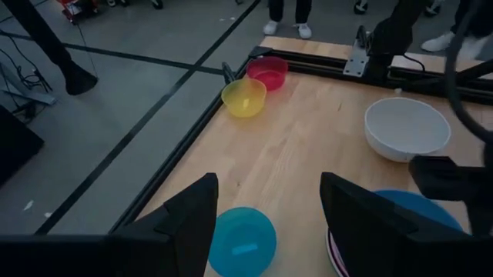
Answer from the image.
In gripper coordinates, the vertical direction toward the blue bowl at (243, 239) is down.
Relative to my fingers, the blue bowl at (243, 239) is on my left.
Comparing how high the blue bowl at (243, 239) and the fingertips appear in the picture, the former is lower.
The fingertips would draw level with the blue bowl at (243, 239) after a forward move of 267 mm.
